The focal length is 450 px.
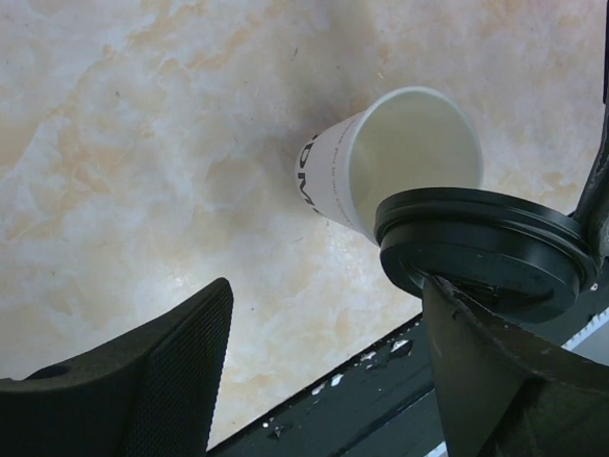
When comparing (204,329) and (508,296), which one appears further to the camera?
(508,296)

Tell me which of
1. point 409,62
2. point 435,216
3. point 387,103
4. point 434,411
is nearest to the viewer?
point 435,216

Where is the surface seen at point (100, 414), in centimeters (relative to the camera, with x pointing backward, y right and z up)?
(-6.4, -2.9, -2.6)

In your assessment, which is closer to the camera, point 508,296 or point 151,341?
point 151,341

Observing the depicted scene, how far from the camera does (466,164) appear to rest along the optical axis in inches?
10.08

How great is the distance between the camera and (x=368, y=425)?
371 mm

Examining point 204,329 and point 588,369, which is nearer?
point 588,369

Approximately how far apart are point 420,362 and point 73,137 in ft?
1.03

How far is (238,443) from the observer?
33.3 cm

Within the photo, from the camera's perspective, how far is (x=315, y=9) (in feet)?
1.05

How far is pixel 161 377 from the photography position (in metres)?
0.09

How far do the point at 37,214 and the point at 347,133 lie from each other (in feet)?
0.62

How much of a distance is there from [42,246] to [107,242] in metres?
0.04

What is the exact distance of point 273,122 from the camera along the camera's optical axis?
0.32m

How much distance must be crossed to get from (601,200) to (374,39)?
23.7 centimetres

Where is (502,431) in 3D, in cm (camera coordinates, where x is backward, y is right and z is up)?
(-8.0, 3.6, -3.7)

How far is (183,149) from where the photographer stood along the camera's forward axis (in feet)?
0.98

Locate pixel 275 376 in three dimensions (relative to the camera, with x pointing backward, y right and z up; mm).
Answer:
(-339, -22, -111)

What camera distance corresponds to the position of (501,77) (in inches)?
15.21

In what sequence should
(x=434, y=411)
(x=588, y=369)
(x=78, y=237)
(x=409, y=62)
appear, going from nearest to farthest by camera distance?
(x=588, y=369) < (x=78, y=237) < (x=409, y=62) < (x=434, y=411)

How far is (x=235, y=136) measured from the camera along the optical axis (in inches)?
12.17

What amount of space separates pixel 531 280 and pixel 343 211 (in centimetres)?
11.0

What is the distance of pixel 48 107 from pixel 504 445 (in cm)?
28.7
